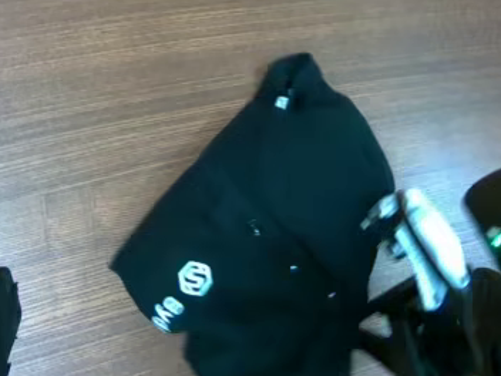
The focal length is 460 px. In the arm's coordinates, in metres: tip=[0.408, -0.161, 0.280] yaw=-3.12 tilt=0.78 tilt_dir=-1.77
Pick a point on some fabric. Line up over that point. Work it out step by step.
Fabric: pixel (242, 262)
Spot straight below the gripper: (166, 277)
Gap right in the picture: about 0.057 m
Gap up in the picture: about 0.012 m
Picture right, in the arm's axes = (cos(yaw), sin(yaw)) = (cos(-3.12), sin(-3.12)) = (-1.000, -0.022)
Picture up, in the arm's axes = (-sin(yaw), cos(yaw)) = (0.022, -1.000)
Move = gap right * picture right + gap up * picture up = 0.057 * (-1.000, -0.022) + 0.012 * (0.022, -1.000) = (-0.057, -0.013) m
Target = tip + move = (0.408, -0.161) + (-0.057, -0.013) = (0.351, -0.174) m
Distance to move = sqrt((-0.057)^2 + (-0.013)^2) = 0.058 m
Lined up already (within 0.02 m)? 0.058 >= 0.02, so no
